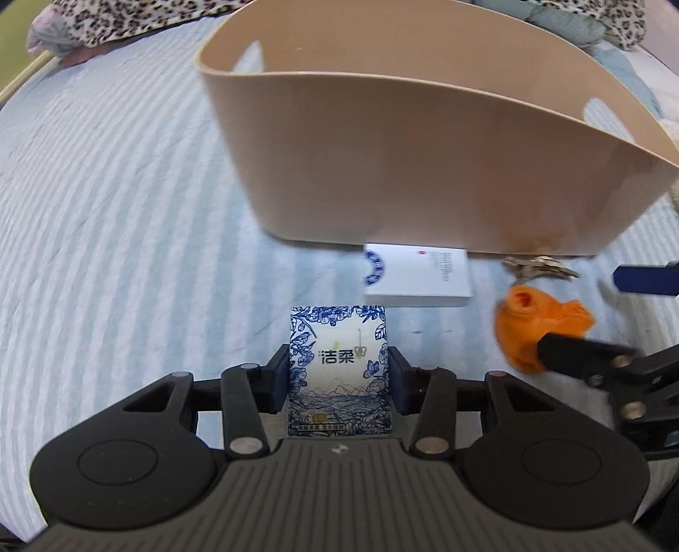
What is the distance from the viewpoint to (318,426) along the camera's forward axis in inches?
4.89

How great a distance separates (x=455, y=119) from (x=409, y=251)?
88mm

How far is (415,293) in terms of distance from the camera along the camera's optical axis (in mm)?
162

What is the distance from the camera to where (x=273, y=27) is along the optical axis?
18.5 cm

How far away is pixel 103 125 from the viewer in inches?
10.11

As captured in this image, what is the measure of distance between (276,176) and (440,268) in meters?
0.099

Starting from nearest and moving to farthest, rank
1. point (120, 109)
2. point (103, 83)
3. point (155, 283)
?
point (155, 283), point (120, 109), point (103, 83)

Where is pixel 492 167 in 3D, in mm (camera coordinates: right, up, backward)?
(63, 45, -115)

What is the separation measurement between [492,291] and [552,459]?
14.1 cm

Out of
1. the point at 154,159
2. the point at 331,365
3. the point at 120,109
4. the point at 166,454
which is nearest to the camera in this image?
the point at 166,454

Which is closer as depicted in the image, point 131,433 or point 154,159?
point 131,433

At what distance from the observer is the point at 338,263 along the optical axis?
0.606 feet

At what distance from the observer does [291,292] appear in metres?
0.176

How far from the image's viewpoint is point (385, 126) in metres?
0.102

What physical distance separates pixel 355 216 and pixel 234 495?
0.134m

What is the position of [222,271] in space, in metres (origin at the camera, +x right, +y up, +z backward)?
(-0.070, 0.003, -0.180)

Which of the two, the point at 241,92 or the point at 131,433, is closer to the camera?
the point at 131,433

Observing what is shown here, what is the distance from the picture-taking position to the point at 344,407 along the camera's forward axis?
0.127 meters

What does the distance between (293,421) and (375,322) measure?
2.25 inches

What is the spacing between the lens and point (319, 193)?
141 mm

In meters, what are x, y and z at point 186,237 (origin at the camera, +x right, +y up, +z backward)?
(-0.101, 0.025, -0.189)

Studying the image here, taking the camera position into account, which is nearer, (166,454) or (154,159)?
(166,454)

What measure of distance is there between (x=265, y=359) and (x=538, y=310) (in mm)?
145
